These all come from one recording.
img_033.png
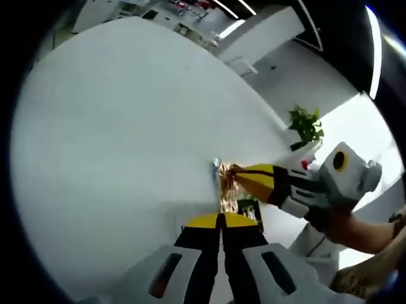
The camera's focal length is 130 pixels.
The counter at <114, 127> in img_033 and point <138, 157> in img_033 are 56 millimetres apart.
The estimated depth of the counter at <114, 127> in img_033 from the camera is 139 millimetres.
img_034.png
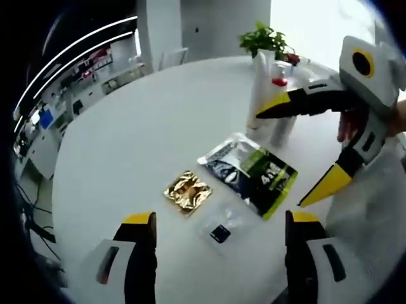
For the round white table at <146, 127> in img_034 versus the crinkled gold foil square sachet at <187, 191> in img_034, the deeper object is the round white table.
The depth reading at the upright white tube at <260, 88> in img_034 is 195 millimetres.
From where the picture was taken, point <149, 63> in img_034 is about 1872 millimetres away.
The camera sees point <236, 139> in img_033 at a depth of 353 millimetres.
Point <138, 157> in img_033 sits 150 millimetres from the camera.
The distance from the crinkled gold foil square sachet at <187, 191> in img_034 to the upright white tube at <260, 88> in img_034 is 210 millimetres.
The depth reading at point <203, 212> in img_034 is 191 millimetres.
